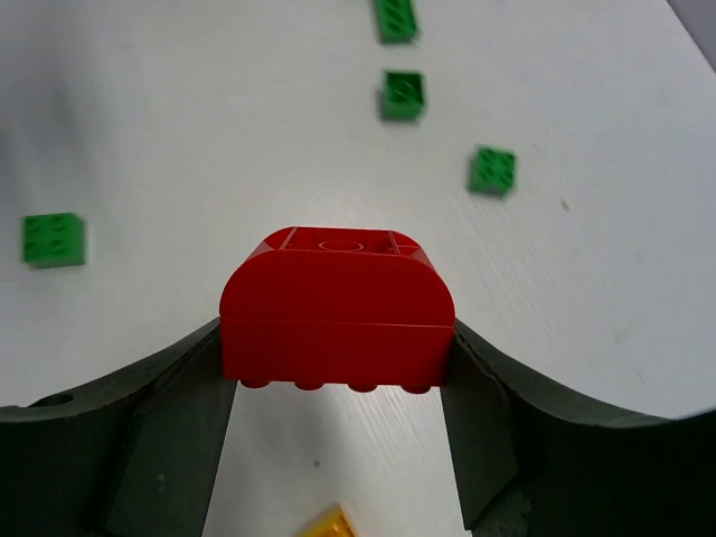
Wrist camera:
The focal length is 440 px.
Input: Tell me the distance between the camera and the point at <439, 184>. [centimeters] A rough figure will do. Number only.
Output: 35
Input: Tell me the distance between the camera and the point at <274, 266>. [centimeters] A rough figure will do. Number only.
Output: 11
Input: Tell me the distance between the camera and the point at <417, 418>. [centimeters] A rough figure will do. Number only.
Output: 30
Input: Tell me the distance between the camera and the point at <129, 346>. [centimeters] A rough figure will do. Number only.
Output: 29
